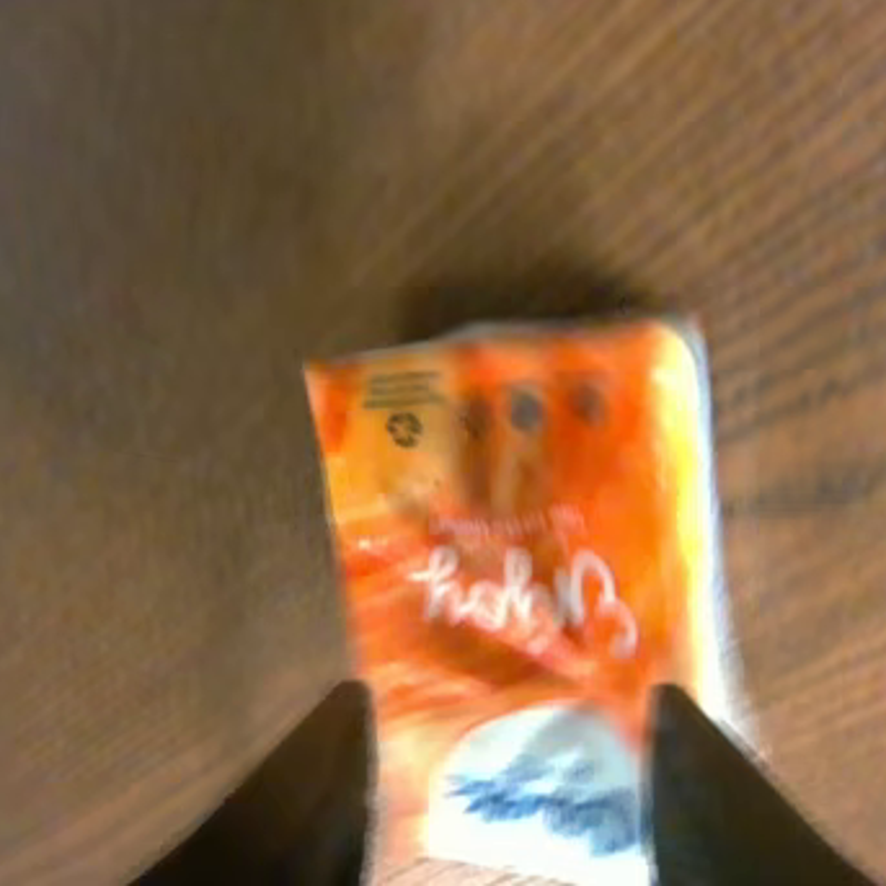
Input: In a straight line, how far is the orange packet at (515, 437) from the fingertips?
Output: Approximately 1.3 inches
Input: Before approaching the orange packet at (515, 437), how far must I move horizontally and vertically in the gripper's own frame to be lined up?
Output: 0.1 inches to the right and 1.0 inches up
